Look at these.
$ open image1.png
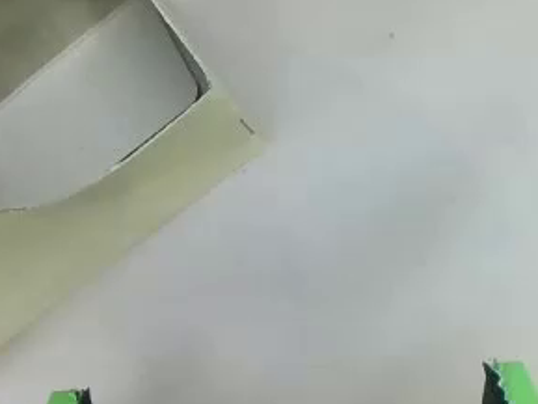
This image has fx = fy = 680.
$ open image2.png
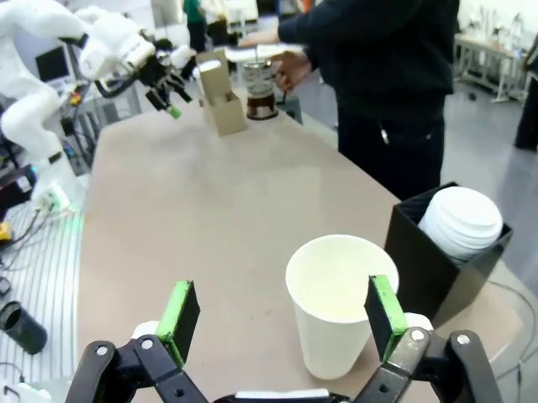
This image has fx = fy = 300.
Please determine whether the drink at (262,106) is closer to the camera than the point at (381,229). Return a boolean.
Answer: false
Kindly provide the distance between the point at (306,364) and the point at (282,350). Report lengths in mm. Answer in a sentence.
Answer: Between the point at (306,364) and the point at (282,350), the distance is 44 mm.
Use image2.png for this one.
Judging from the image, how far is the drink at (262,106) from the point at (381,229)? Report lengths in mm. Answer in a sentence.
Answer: In the real scene, the drink at (262,106) and the point at (381,229) are separated by 536 mm, point to point.
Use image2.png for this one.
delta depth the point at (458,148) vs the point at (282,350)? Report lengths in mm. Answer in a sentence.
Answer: Measured from the camera, the point at (458,148) sits behind the point at (282,350) by 2122 mm.
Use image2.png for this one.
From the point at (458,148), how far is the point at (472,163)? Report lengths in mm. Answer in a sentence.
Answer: The point at (472,163) lies at a distance from the point at (458,148) of about 282 mm.
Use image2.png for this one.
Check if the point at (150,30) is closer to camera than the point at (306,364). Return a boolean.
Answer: false
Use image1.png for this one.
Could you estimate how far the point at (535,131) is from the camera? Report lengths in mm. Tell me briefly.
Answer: The point at (535,131) is at a depth of 233 mm.
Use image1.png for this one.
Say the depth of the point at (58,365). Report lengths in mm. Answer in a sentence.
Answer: From where the picture was taken, the point at (58,365) is about 253 mm away.
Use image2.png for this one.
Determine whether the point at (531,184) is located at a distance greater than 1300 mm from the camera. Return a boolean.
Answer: true
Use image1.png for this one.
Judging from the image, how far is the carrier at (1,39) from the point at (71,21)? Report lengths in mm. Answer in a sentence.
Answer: A straight line from the carrier at (1,39) to the point at (71,21) would be 30 mm long.
